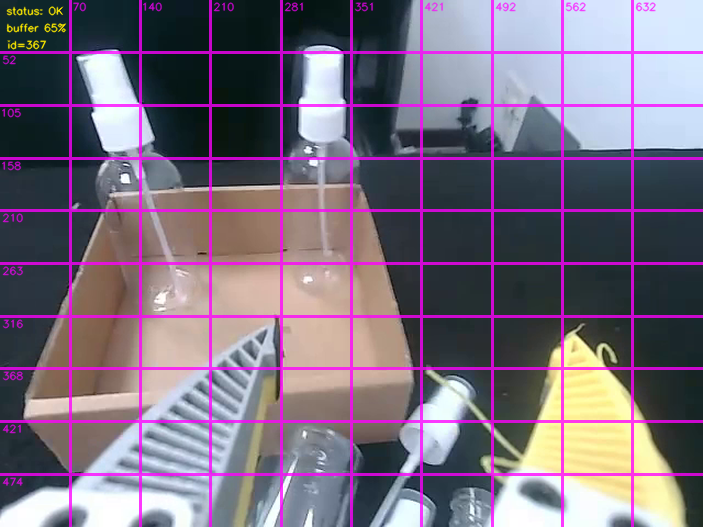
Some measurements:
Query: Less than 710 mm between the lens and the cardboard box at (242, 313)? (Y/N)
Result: Y.
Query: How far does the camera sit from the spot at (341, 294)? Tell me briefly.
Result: Close to 329 mm.
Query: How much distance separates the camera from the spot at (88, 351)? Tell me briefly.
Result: 267 mm.
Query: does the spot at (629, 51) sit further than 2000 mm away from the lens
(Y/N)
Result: N.
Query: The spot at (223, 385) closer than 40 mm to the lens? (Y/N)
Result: N.
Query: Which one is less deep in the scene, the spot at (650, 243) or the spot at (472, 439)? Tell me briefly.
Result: Looks like the spot at (472, 439).
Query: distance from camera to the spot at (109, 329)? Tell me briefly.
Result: The depth is 297 mm.
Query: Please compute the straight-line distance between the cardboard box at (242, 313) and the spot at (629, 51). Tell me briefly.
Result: It's about 1007 mm.
